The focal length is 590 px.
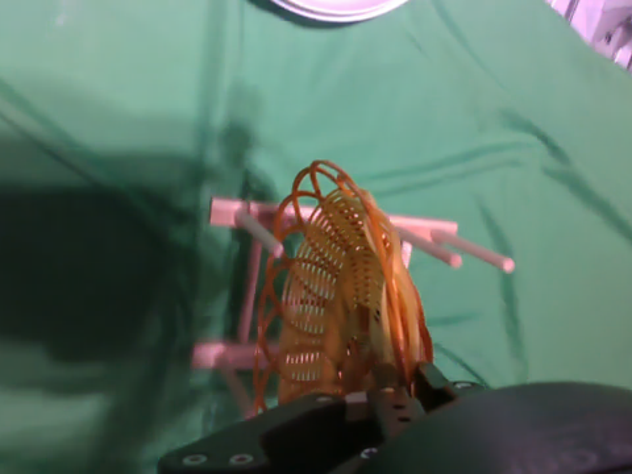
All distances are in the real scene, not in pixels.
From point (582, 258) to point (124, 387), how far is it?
1.453 feet

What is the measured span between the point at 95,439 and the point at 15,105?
0.250 m

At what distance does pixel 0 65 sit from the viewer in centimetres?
36.3

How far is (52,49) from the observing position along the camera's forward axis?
1.219ft

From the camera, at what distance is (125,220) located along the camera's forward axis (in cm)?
41.8

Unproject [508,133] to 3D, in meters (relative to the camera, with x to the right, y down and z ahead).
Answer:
(0.167, -0.090, 0.522)

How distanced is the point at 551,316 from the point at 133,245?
411 millimetres

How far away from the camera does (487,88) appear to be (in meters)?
0.501

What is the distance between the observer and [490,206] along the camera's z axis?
0.536m

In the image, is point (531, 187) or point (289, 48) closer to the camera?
point (289, 48)

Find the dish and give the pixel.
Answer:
[337,7]

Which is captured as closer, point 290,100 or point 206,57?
point 206,57

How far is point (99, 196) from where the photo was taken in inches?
16.02

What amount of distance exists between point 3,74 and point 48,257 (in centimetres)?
12.1

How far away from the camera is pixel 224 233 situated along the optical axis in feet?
1.469

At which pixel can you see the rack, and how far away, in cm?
(229, 215), 43.3 cm

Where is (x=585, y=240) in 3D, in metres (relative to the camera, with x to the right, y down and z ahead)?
(0.263, 0.003, 0.590)

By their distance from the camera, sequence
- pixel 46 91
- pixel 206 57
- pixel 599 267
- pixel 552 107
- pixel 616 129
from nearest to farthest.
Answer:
pixel 46 91 < pixel 206 57 < pixel 552 107 < pixel 616 129 < pixel 599 267

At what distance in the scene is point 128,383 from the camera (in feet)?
1.478
